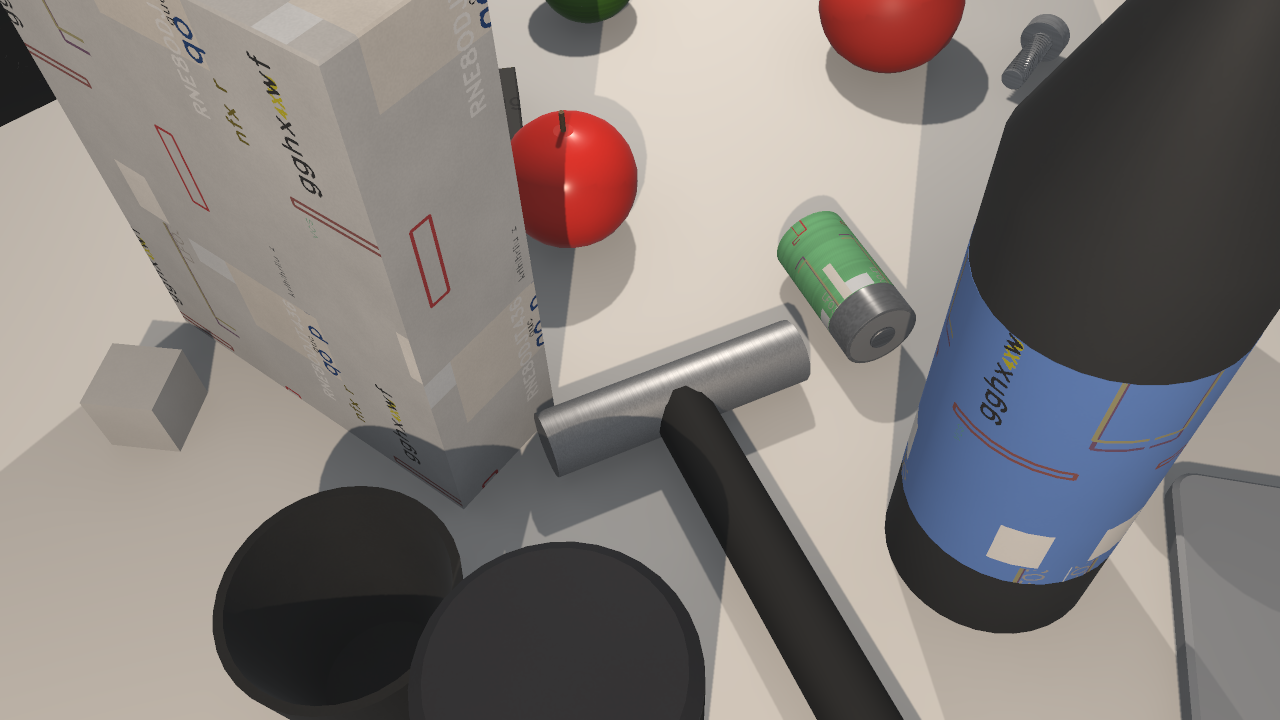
How far is it from the hammer located at column 731, row 497 over to the bolt located at column 1036, row 48 in m?
=> 0.317
Is the bolt located at column 1036, row 48 further away from the camera than the hammer located at column 731, row 497? Return a boolean.
=> true
what depth is the battery located at column 845, row 287 at
I need it in m.
=> 0.439
Tell me how far it is between the block located at column 145, row 397 and the battery located at column 845, row 287. I need it in m.
=> 0.282
How far off is the block located at column 145, row 397 from whoever took this picture in m?
=> 0.418
Please report the distance between the lens and the point at column 506, row 167. I need it in m.
=> 0.332
How far off is the point at column 310, row 484 from whoever took this picture in m?
=> 0.426
I want the one farther from the camera, the point at column 1058, row 57 or the point at column 856, row 547.
=> point at column 1058, row 57
